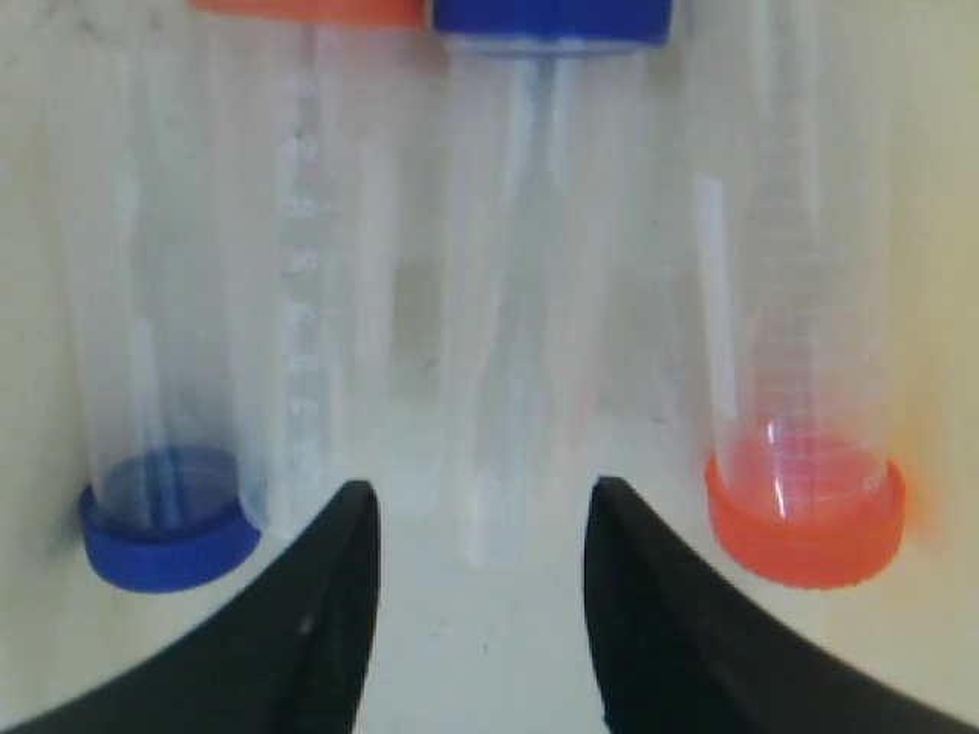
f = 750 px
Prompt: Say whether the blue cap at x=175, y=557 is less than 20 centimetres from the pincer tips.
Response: Yes

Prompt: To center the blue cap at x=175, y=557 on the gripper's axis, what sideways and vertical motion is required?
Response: 6.2 centimetres left; 2.3 centimetres down

